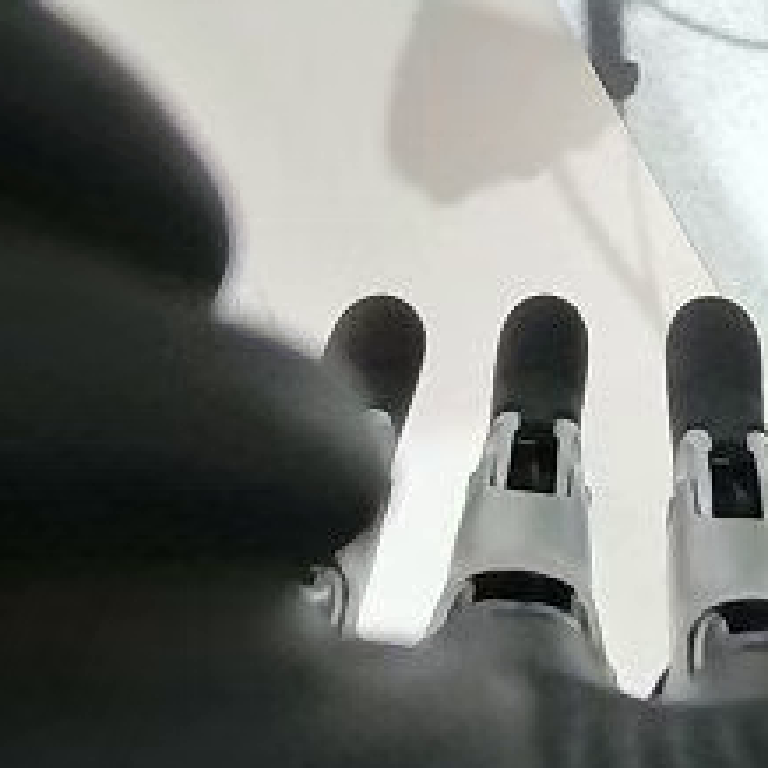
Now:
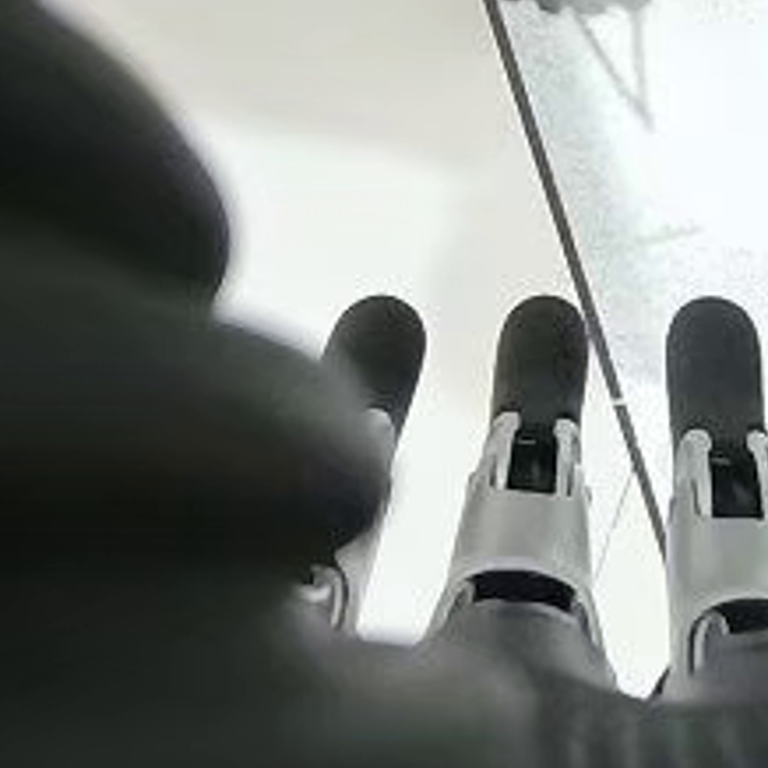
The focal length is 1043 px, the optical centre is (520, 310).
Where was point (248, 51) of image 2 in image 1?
[468, 262]
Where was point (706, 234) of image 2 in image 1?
out of view
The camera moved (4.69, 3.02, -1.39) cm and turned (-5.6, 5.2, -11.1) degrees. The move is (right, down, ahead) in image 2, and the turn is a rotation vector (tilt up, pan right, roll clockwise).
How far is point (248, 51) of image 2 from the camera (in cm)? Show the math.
Same point in image 1: (468, 262)
Lens distortion: small
Corrected for the turn = (468, 262) rotated by (5.6, -5.2, 11.1) degrees = (392, 140)
Disparity in x = 392 - 248 = 144 px
Pixels from centre = 392 - 520 = -128 px
Depth = (focal length · move right - pixels from centre · move ahead) / disparity = (1043 · 4.69 - (-128) · (-1.39)) / 144 = (4891.67 - 177.92) / 144 = 4713.75 / 144 = 32.7 cm
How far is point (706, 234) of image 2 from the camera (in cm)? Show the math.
Same point in image 1: out of view, so can't triangulate
Depth by eye ≈ 60.4 cm
